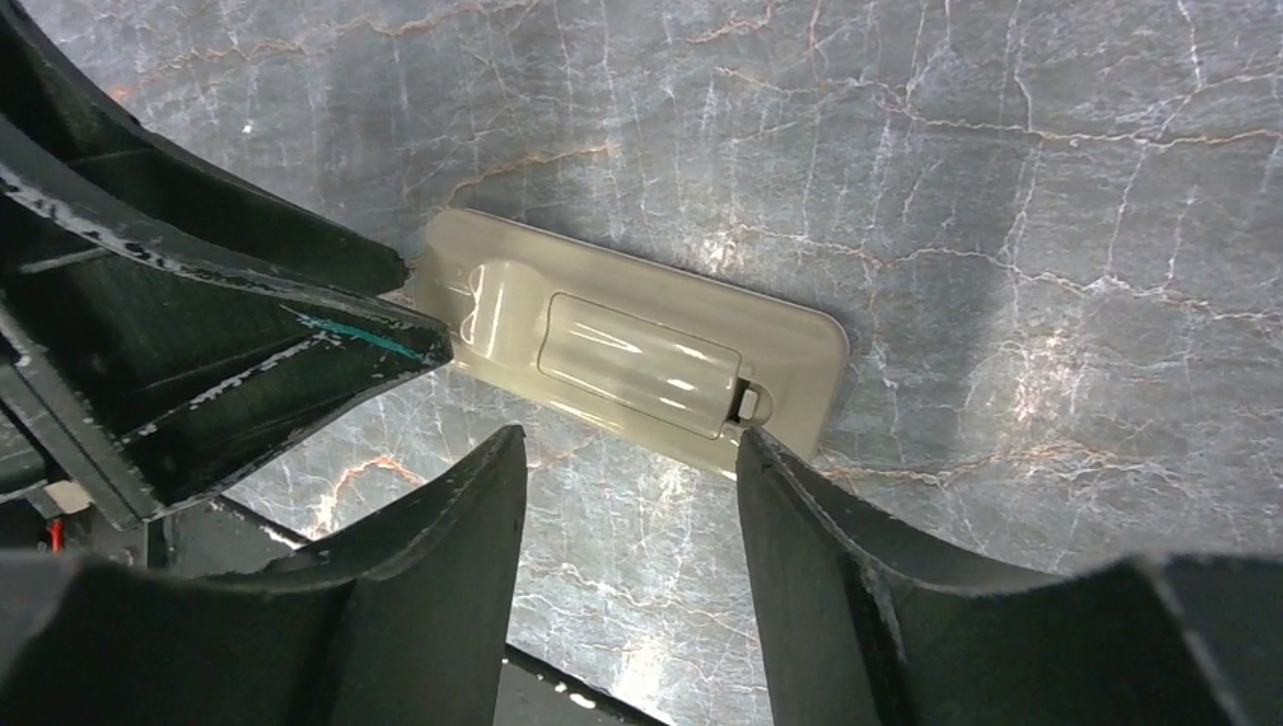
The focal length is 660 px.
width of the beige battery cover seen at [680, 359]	4.8 centimetres
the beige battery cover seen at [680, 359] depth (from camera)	16.9 centimetres
